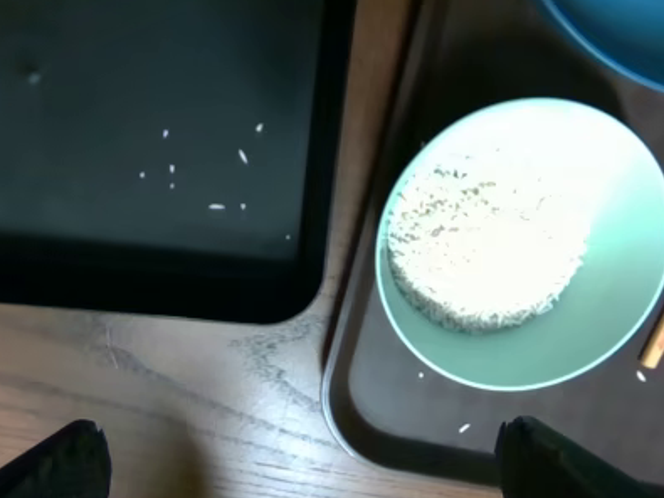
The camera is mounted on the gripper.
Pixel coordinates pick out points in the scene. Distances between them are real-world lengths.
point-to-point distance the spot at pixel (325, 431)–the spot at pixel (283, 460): 1.1 inches
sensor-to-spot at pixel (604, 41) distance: 9.4 inches
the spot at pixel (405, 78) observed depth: 9.5 inches
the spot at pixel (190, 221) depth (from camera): 9.9 inches
